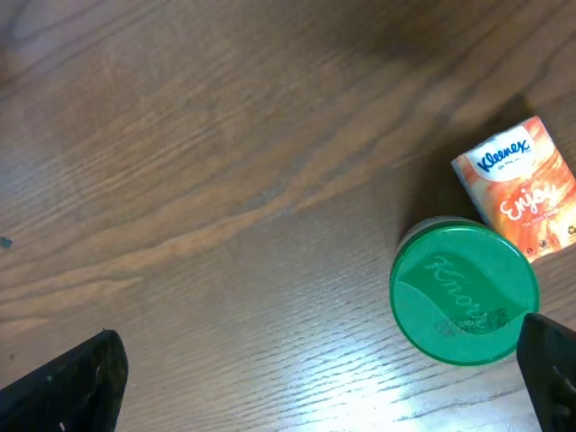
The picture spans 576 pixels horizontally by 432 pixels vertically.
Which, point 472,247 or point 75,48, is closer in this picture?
point 472,247

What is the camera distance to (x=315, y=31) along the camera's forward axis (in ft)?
0.895

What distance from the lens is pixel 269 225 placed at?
0.289 m

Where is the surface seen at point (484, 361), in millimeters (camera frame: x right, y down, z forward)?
(89, 66, 171)

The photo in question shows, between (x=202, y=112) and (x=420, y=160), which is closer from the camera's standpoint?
(x=420, y=160)

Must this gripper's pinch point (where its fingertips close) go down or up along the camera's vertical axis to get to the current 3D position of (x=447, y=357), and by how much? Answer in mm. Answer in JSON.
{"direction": "down", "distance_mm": 31}

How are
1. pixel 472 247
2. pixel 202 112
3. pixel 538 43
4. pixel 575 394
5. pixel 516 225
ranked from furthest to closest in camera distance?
pixel 202 112, pixel 538 43, pixel 516 225, pixel 472 247, pixel 575 394

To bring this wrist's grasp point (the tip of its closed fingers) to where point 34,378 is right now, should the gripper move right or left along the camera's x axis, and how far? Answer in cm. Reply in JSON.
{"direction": "left", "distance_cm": 5.1}

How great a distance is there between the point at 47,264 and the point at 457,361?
0.342 meters

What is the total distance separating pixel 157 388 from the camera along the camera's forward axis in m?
0.324

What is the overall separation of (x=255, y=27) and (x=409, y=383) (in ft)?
0.908

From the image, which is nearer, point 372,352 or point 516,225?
point 516,225

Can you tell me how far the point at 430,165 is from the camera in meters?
0.252

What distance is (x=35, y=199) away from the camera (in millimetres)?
356

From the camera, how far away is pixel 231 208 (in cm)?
29.8

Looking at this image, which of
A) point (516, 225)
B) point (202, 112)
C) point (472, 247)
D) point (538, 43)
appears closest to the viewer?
point (472, 247)

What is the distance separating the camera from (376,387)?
0.269 metres

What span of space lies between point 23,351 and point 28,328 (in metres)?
0.023

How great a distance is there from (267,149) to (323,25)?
0.095 meters

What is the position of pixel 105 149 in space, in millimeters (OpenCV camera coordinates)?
(-151, -55, 331)

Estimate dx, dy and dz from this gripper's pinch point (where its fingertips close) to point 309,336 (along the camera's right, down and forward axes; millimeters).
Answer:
(10, 53, 188)

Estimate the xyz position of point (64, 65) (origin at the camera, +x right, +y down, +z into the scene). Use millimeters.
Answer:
(-190, -128, 341)

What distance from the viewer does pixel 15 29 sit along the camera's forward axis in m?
0.356

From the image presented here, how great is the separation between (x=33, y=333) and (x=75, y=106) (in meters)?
0.206

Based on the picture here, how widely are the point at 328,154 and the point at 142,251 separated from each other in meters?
0.171

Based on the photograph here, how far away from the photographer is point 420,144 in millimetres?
254

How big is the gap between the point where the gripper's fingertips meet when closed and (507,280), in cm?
11.7
